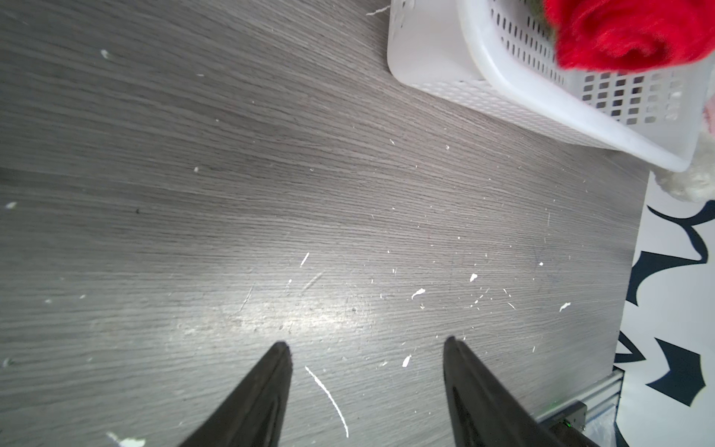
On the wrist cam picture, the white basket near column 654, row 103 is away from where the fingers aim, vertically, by 68 mm up.
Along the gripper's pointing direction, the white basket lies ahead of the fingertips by 245 mm.
